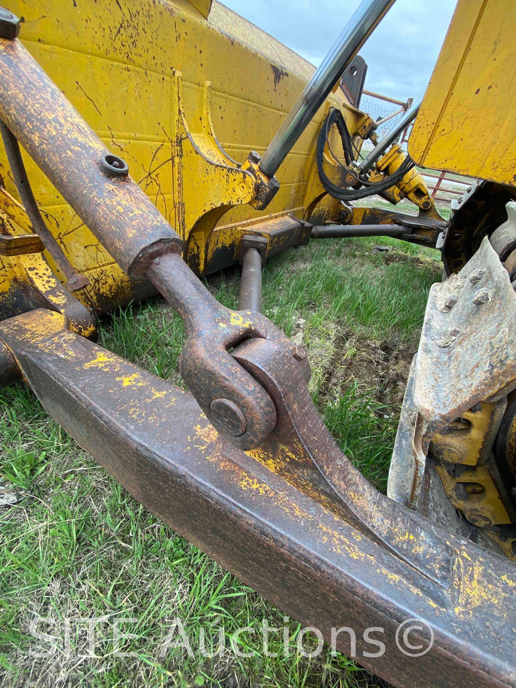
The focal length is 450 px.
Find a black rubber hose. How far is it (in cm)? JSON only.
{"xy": [340, 190], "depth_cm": 293.9}
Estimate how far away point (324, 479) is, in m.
0.90
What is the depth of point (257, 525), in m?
0.89
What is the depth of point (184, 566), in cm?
116.1
